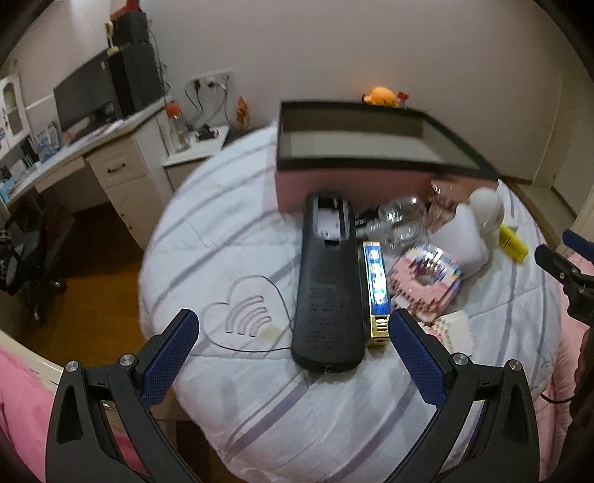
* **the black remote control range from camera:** 5 in
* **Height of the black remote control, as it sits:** 1 in
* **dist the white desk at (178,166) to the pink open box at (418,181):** 42 in
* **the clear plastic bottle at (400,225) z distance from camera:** 7 in
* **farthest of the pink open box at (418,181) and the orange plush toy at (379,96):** the orange plush toy
